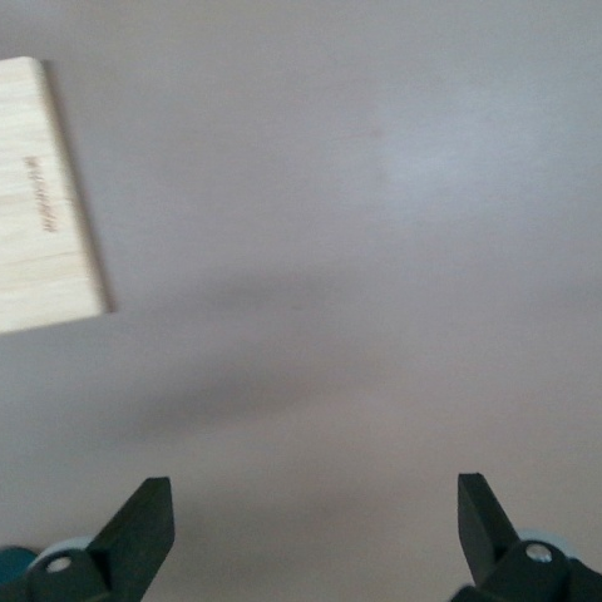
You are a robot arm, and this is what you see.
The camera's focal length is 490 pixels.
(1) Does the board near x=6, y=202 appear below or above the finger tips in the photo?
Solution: Above.
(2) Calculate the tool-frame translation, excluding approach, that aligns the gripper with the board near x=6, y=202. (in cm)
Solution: Left by 30.4 cm, up by 11.9 cm.
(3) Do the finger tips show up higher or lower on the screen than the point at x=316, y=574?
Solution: Higher.
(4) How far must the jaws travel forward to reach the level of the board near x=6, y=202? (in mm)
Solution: Around 300 mm.
